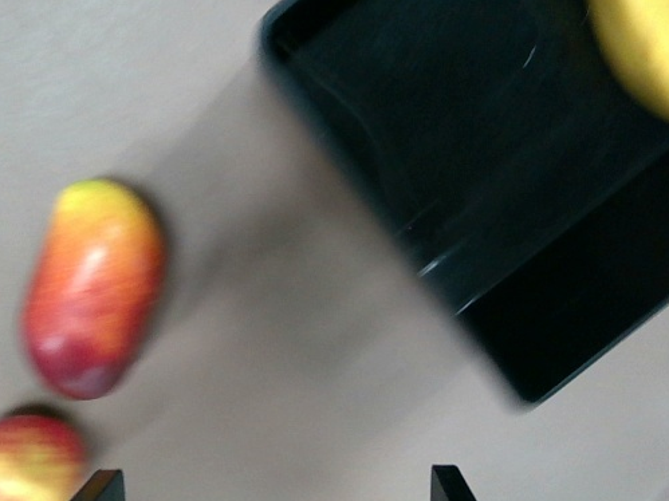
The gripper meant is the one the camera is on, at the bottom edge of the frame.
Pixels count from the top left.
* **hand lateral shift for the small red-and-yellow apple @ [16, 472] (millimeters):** left: 152
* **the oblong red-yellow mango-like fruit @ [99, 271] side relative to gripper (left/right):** left
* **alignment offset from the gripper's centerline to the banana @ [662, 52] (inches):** right: 8.3; up: 7.2
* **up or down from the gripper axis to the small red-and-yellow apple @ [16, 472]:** down
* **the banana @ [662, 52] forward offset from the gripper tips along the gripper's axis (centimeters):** 14.9
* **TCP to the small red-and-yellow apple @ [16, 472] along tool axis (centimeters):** 11.2
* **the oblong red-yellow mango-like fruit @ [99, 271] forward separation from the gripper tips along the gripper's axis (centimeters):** 9.8
